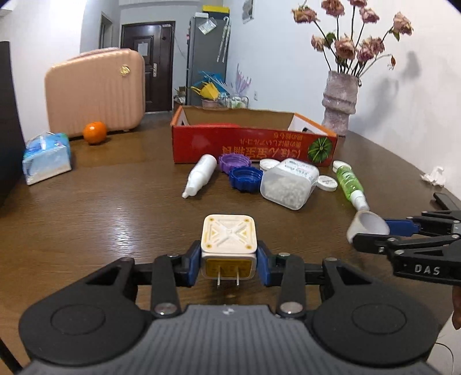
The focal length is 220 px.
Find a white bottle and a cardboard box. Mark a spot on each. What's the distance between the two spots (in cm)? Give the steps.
White bottle: pixel (200, 173), depth: about 29.4 cm
Cardboard box: pixel (279, 136), depth: about 36.8 cm
Difference across the image: about 14.8 cm
Depth difference = 36.8 - 29.4 = 7.4 cm
Distance = sqrt(difference across the image^2 + depth difference^2) = sqrt(14.8^2 + 7.4^2) = 16.5 cm
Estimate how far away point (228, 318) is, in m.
0.056
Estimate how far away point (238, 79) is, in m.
2.288
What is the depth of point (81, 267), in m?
0.164
